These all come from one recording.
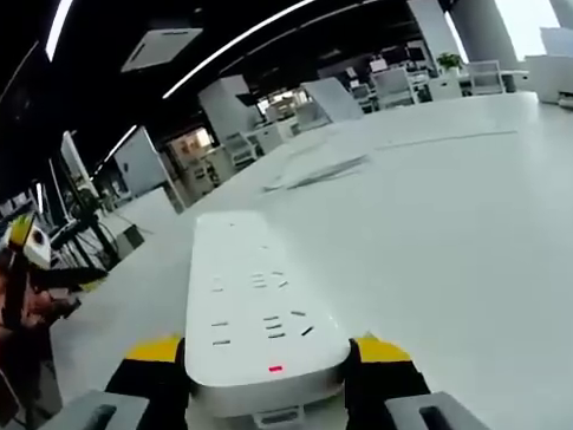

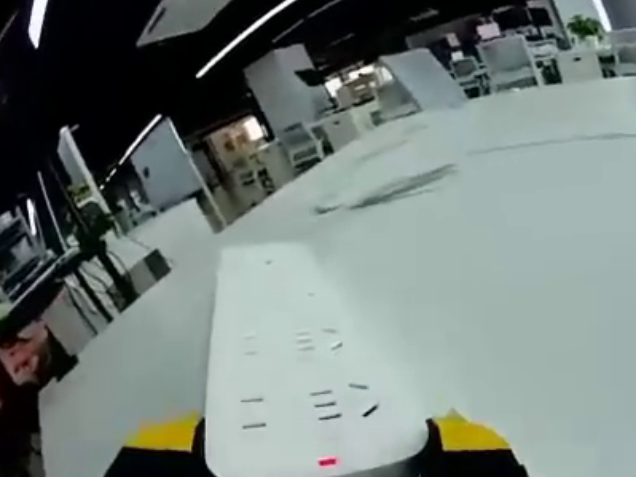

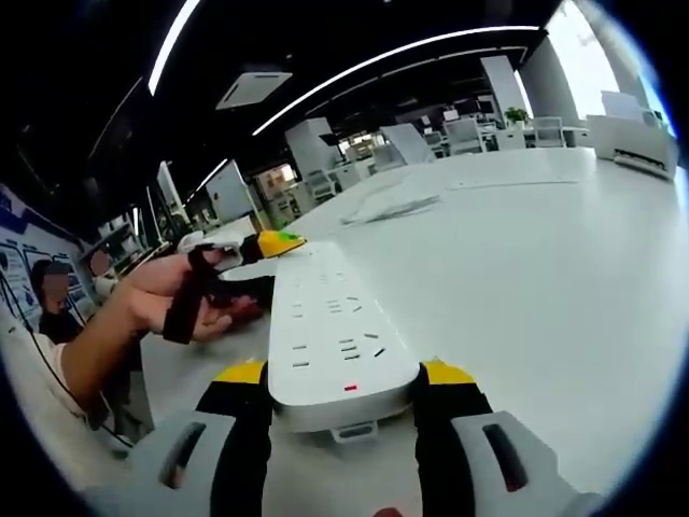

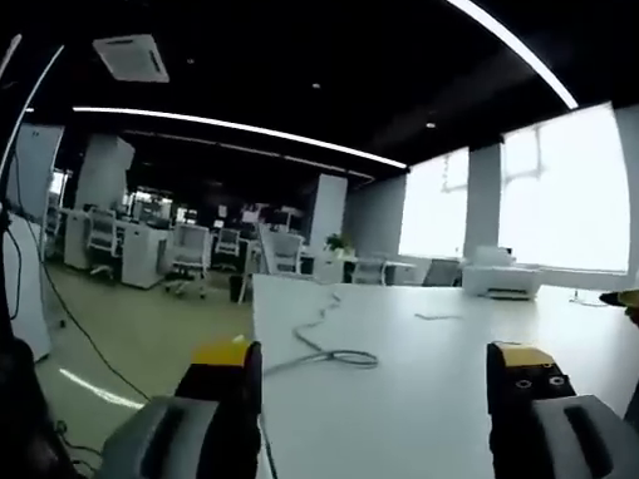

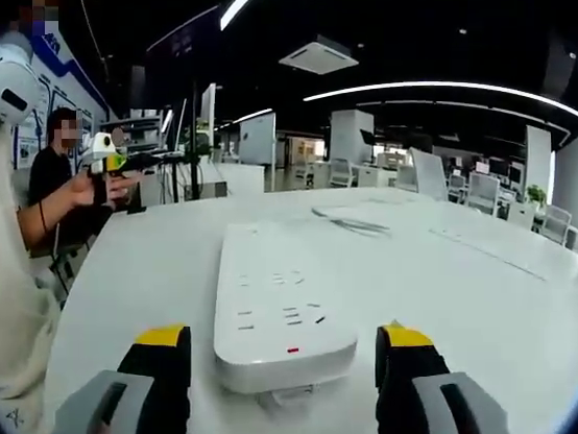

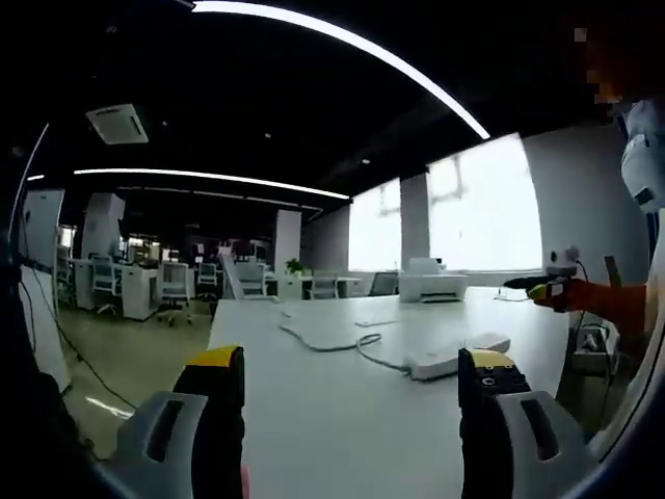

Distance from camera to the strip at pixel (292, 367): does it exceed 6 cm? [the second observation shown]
yes

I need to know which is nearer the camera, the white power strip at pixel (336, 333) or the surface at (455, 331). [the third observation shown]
white power strip at pixel (336, 333)

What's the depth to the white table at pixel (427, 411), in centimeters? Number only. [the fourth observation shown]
22.8

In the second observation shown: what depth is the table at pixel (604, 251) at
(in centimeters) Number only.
15.0

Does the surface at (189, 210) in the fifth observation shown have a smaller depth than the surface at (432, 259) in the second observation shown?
no

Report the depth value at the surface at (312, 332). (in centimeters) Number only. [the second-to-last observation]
9.5

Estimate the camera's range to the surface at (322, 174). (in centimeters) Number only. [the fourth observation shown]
595.3

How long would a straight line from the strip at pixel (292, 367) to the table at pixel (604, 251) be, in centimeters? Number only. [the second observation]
19.3

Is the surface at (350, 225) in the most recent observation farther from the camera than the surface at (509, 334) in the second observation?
yes

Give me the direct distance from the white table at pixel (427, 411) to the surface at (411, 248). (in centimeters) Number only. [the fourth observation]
461.4

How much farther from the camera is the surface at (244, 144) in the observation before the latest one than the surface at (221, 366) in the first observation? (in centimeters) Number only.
278.7

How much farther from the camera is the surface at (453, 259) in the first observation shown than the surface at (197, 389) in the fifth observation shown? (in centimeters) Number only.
5.8

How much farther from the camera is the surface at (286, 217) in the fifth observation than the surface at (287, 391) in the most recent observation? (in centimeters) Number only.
17.3

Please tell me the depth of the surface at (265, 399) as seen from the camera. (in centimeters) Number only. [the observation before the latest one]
8.7

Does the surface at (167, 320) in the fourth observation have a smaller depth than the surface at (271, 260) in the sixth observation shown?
yes

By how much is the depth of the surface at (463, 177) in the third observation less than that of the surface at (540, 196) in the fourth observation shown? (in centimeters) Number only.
171.5

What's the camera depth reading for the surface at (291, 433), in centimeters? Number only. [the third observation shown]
10.4

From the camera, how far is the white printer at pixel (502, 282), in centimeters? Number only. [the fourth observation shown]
106.1

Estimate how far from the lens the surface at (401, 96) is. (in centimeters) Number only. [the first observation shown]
245.0

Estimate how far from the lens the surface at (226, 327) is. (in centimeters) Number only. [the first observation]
9.9

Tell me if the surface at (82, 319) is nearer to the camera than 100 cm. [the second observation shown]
no

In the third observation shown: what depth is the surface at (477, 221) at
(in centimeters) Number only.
26.0

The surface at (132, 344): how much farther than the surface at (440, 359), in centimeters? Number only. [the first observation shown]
9.0

